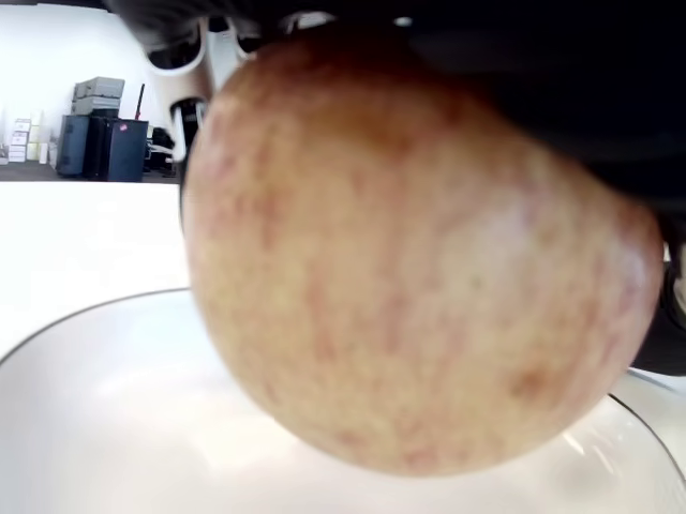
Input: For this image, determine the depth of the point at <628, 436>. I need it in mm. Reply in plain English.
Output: In camera coordinates, the point at <628, 436> has a depth of 159 mm.
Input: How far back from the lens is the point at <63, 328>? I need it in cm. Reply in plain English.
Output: The point at <63, 328> sits 10.3 cm from the camera.
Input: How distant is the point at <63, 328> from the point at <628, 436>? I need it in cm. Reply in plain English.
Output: The actual distance between the point at <628, 436> and the point at <63, 328> is close to 22.8 cm.
